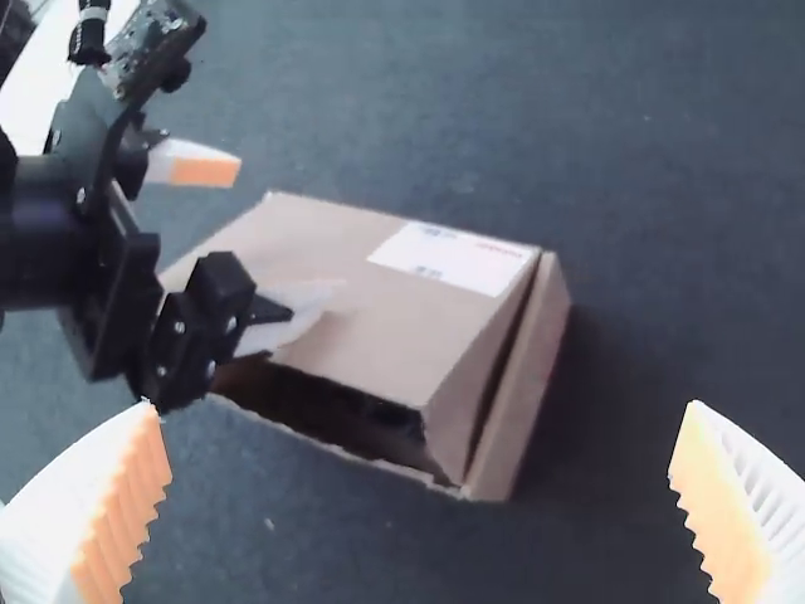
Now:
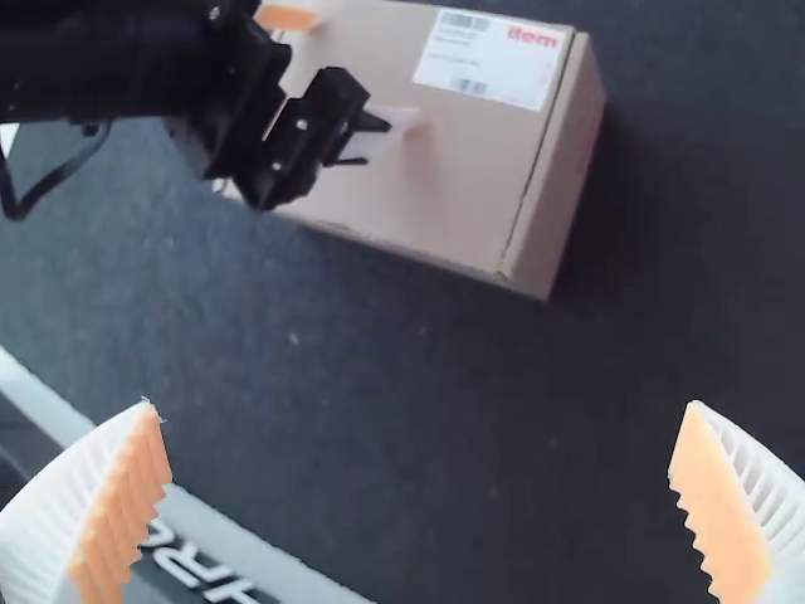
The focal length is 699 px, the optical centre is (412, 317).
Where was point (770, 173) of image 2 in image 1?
[733, 362]
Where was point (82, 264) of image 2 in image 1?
[61, 428]
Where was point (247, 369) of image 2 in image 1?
[222, 549]
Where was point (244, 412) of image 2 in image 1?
[221, 587]
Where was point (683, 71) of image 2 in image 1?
[651, 262]
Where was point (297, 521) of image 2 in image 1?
out of view
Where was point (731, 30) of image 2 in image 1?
[701, 213]
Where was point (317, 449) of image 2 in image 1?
out of view
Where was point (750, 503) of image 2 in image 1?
on the gripper
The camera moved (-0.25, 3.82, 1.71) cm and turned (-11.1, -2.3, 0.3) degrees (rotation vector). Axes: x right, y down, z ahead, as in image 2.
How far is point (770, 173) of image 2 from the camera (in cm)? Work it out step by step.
Same point in image 1: (733, 362)
Lens distortion: too large to triangulate
Depth ~ 33.9 cm
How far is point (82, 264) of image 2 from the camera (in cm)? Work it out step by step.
Same point in image 1: (61, 428)
Lens distortion: too large to triangulate
Depth ~ 51.8 cm
